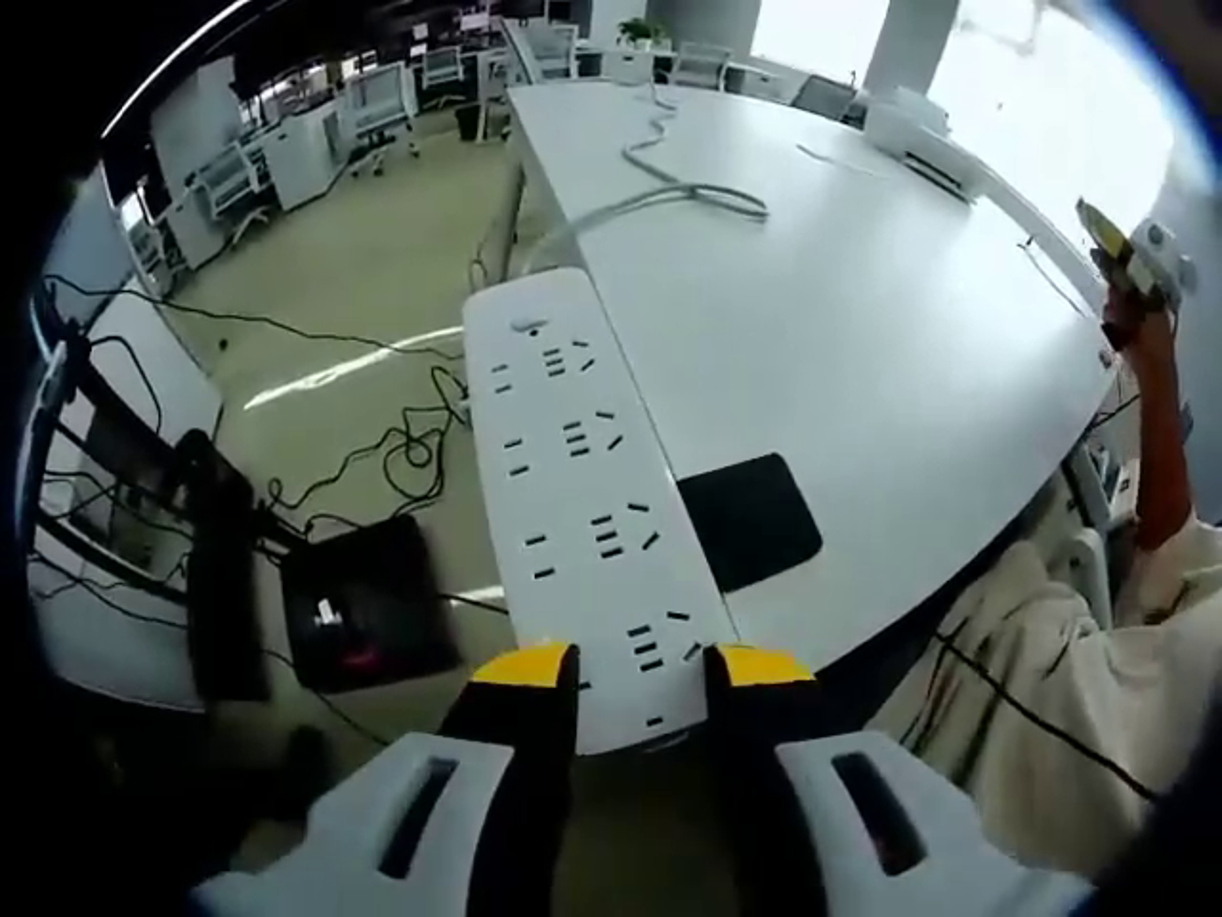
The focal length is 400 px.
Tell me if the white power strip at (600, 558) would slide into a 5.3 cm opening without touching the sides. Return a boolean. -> false
